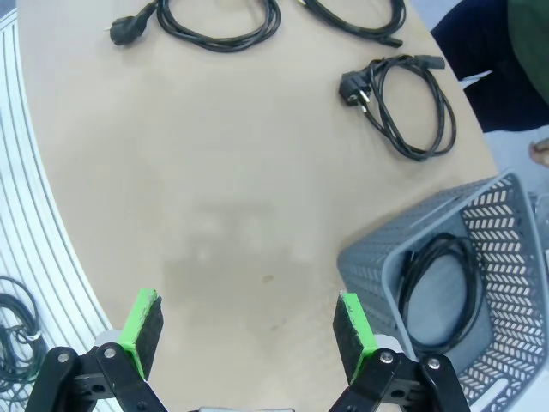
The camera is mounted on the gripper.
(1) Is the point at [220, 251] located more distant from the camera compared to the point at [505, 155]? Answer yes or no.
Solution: no
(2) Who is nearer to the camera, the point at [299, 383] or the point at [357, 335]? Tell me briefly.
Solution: The point at [357, 335], by the look of it.
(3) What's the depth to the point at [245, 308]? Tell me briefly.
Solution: It's about 33.9 cm away.
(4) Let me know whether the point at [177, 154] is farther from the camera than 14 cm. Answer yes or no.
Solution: yes
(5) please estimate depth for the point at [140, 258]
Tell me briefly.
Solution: About 32.2 cm from the camera.
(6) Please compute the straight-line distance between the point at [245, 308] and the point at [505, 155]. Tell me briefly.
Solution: Looks like 186.0 cm.
